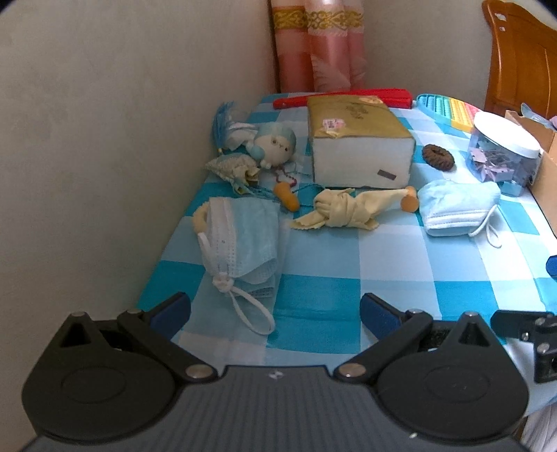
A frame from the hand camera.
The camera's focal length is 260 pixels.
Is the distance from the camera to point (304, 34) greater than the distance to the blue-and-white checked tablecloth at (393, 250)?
yes
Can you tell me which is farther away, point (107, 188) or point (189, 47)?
point (189, 47)
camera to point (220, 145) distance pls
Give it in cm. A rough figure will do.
about 31 cm
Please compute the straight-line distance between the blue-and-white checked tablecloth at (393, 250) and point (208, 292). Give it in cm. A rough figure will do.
about 14 cm
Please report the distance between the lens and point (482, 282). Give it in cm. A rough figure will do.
about 15 cm
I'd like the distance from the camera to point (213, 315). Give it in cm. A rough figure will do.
about 16 cm
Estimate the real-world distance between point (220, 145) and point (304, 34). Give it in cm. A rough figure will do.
about 46 cm
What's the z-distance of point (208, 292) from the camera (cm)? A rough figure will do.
about 18 cm
